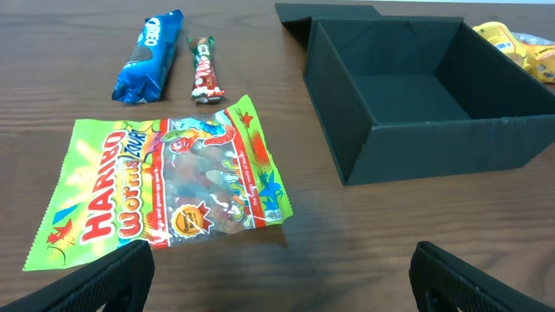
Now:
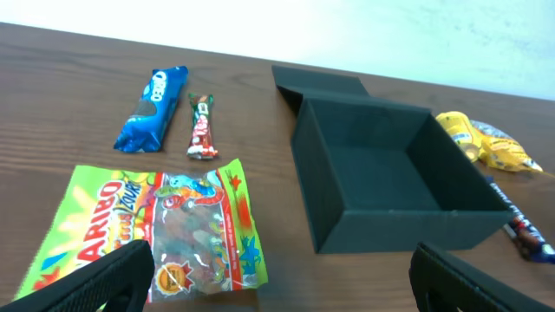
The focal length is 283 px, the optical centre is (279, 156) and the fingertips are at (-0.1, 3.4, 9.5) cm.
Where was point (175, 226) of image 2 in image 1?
[186, 168]
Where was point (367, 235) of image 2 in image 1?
[400, 156]
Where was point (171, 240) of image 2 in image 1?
[183, 182]
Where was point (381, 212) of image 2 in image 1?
[417, 124]
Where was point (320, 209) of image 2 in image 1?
[343, 137]
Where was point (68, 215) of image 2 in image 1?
[75, 169]
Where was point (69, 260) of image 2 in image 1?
[81, 212]
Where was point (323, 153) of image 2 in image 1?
[340, 72]
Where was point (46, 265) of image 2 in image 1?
[58, 218]
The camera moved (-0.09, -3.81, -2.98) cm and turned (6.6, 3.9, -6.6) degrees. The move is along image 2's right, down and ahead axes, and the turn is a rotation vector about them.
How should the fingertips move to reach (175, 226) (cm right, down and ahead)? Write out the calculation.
In image 1: (186, 168)
Lens distortion: small
Corrected for the turn = (186, 168) rotated by (-6.6, -3.9, 6.6) degrees = (160, 189)
Disparity in y = 189 - 226 = -37 px
Pixels from centre = 189 - 156 = 33 px
Depth = (focal length · move down - pixels from centre · move ahead) / disparity = (283 · (-3.81) - 33 · (-2.98)) / (-37) = (-1078.23 - (-98.34)) / (-37) = -979.89 / (-37) = 26.5 cm
Right of the camera = (x - centre x) · depth / focal length = (175 - 279) · 26.5 / 283 = -9.7 cm
Down from the camera = (y - centre y) · depth / focal length = (226 - 156) · 26.5 / 283 = 6.6 cm
From the fingertips = (right, down, depth) - fingertips = (-9.7, 6.6, 26.5) - (-0.1, 3.4, 9.5) = (-9.6, 3.2, 17.0) cm
Would closing now pinch that exact spot? no
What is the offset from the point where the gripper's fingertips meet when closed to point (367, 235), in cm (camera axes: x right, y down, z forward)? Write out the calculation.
In image 1: (400, 156)
Lens distortion: small
Corrected for the turn = (400, 156) rotated by (-6.6, -3.9, 6.6) degrees = (376, 201)
Disparity in y = 201 - 235 = -34 px
Pixels from centre = 201 - 156 = 45 px
Depth = (focal length · move down - pixels from centre · move ahead) / disparity = (283 · (-3.81) - 45 · (-2.98)) / (-34) = (-1078.23 - (-134.1)) / (-34) = -944.13 / (-34) = 27.8 cm
Right of the camera = (x - centre x) · depth / focal length = (367 - 279) · 27.8 / 283 = 8.6 cm
Down from the camera = (y - centre y) · depth / focal length = (235 - 156) · 27.8 / 283 = 7.8 cm
From the fingertips = (right, down, depth) - fingertips = (8.6, 7.8, 27.8) - (-0.1, 3.4, 9.5) = (8.7, 4.4, 18.3) cm
Would closing now pinch that exact spot? no
